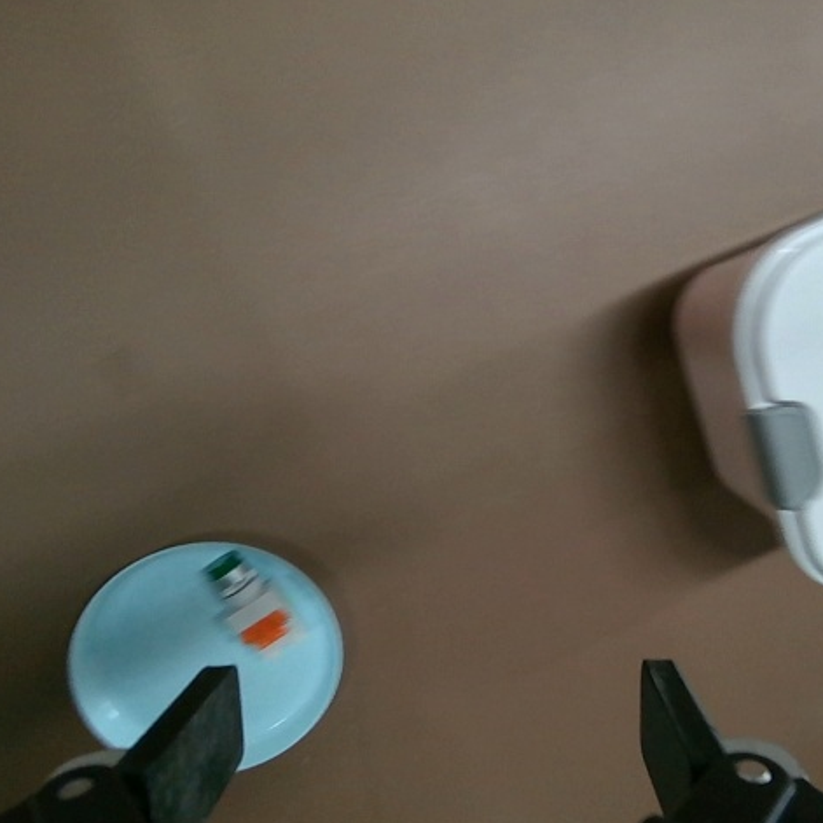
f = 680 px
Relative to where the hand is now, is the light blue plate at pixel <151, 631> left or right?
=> left
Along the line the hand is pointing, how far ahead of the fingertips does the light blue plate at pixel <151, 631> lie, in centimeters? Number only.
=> 31.4
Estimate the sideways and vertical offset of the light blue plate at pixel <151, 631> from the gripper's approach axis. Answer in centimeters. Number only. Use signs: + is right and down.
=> (-23.5, 11.8)
